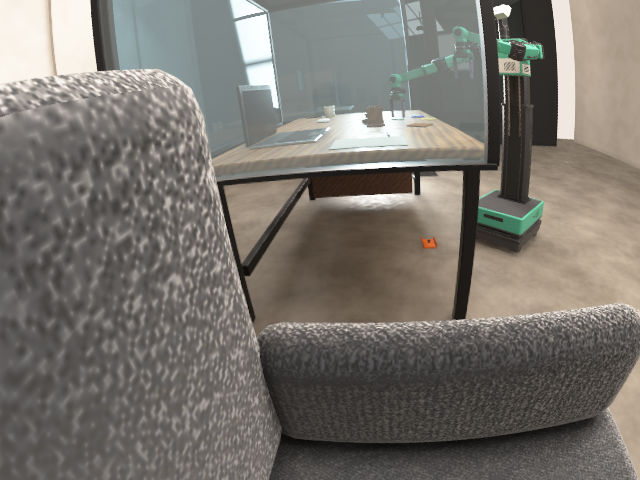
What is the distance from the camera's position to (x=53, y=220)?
0.12 metres

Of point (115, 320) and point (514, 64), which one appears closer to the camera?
point (115, 320)

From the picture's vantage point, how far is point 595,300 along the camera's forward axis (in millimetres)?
1268

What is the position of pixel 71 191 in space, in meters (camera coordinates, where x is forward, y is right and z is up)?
(0.136, -0.127, 0.025)

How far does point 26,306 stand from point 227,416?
0.23 m

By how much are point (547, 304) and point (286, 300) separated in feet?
4.36

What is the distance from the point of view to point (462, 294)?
1.28 meters

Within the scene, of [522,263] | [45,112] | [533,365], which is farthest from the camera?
[522,263]

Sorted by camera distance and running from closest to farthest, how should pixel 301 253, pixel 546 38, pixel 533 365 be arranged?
pixel 533 365 → pixel 301 253 → pixel 546 38

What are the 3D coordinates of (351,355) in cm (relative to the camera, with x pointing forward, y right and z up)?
(37.3, 3.7, -13.5)

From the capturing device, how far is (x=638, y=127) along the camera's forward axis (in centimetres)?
313.5

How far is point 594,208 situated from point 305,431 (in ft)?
10.19

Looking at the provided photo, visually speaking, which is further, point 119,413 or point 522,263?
point 522,263

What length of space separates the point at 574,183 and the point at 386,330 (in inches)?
147.58

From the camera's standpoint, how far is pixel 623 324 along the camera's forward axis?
0.31 m

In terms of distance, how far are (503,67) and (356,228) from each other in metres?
1.49

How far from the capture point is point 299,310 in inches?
62.93

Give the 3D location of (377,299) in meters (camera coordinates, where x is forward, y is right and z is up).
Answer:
(1.604, 0.283, -0.293)

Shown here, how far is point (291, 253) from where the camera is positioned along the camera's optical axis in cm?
216.8

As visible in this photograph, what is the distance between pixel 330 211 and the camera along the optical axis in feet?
9.17

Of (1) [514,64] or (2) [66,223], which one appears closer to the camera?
(2) [66,223]

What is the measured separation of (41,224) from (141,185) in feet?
0.27

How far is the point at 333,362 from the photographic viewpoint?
0.37 metres
